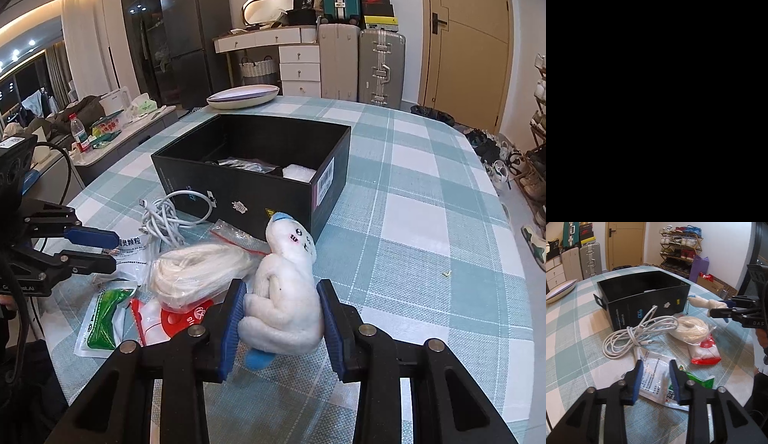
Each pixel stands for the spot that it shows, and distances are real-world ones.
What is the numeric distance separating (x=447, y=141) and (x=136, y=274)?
547 millimetres

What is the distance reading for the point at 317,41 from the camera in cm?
141.2

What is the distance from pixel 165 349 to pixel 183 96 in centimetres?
273.5

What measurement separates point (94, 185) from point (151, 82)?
2891 millimetres

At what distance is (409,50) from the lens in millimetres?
1410

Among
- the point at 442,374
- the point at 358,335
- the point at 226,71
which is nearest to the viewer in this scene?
the point at 442,374

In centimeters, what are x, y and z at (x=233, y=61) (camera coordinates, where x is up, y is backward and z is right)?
(161.2, -193.9, -40.3)

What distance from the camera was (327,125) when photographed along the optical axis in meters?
0.228

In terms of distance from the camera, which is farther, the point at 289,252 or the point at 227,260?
the point at 227,260

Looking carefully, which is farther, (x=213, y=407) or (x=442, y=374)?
(x=213, y=407)

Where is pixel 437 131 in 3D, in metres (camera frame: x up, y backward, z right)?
(0.199, -0.390, 0.353)

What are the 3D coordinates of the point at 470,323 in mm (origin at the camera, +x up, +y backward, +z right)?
(-82, -127, 161)

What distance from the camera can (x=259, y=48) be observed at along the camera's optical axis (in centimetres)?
189.6

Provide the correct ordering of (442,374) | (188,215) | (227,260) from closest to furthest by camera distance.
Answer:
(442,374), (227,260), (188,215)

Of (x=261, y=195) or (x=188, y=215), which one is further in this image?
(x=188, y=215)

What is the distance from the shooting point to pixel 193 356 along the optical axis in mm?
66

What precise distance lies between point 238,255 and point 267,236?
0.148 ft

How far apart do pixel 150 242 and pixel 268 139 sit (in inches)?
7.09

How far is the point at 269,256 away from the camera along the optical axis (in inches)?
4.70

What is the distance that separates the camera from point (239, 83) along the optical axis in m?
2.085

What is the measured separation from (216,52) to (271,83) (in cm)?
64.4

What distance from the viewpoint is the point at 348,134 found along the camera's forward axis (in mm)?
215

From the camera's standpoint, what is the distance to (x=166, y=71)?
211.2 cm
